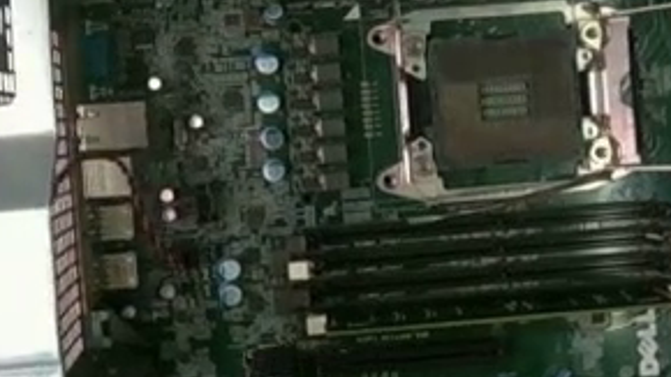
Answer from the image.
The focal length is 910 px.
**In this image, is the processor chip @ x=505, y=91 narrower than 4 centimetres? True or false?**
False.

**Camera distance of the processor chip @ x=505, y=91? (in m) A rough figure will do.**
Estimated at 0.36 metres.

